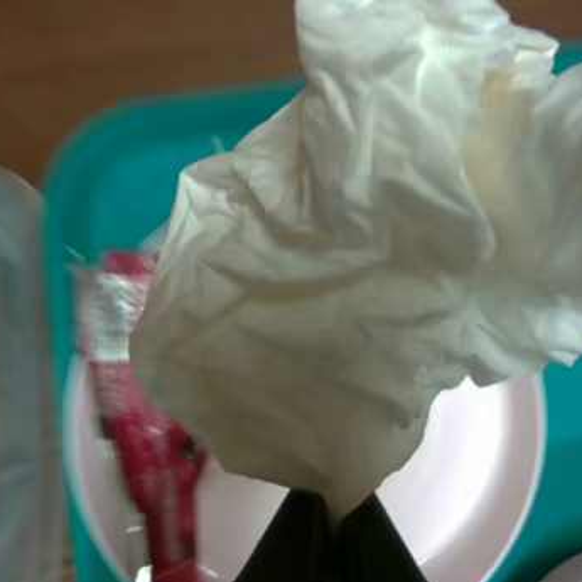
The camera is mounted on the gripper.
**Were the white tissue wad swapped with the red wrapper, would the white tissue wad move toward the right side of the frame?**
no

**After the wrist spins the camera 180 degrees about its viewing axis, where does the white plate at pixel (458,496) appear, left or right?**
left

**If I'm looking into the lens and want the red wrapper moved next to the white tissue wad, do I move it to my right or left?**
left

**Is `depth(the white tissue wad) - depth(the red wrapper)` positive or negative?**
negative

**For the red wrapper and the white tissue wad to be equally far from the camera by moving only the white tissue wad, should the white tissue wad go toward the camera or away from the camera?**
away from the camera

